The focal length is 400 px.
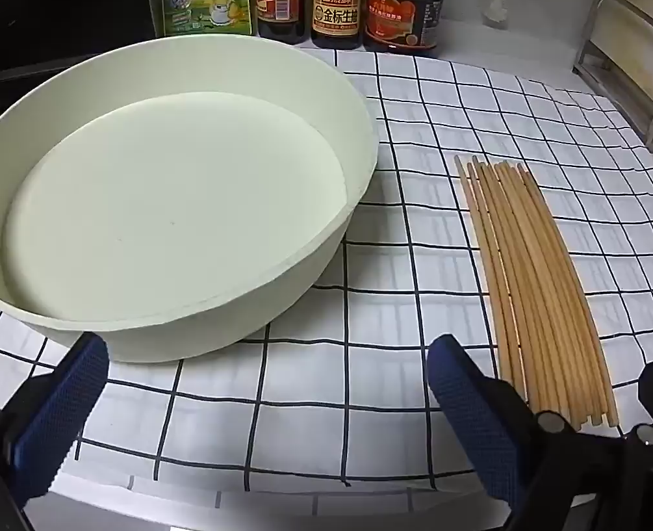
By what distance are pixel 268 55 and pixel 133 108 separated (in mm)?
135

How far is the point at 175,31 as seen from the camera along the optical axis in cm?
45.0

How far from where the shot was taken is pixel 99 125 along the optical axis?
0.975 feet

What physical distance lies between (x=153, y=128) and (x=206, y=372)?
0.212 m

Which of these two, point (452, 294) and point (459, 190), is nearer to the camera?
point (452, 294)

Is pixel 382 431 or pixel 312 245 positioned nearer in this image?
pixel 312 245

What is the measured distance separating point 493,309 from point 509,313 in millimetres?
12

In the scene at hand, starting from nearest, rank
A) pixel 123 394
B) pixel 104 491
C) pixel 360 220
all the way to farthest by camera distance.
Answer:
1. pixel 104 491
2. pixel 123 394
3. pixel 360 220

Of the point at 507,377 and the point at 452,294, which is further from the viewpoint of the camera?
the point at 452,294

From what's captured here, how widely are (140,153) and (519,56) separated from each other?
1.860ft

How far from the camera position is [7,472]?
5.1cm

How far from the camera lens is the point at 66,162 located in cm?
26.7

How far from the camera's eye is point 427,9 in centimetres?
39.0

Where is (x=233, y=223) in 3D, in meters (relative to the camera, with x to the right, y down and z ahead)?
(-0.058, -0.026, 0.244)

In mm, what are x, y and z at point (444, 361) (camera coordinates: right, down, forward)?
(33, 26, 104)

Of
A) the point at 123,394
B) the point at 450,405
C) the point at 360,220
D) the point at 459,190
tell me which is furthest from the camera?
the point at 459,190

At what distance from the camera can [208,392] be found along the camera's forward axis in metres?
0.200

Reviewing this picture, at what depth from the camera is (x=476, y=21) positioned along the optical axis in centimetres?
48.4

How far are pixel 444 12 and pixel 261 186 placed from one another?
1.431ft

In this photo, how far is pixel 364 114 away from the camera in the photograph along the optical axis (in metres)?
0.231

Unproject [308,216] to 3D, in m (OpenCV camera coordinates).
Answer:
(-0.012, -0.031, 0.254)

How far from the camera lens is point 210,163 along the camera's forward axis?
27.7cm

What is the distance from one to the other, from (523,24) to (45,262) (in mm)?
674
